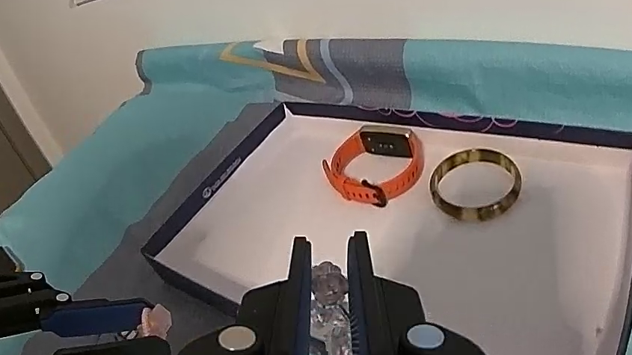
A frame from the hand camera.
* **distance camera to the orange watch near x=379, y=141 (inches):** 13.5
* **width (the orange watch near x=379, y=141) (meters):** 0.069
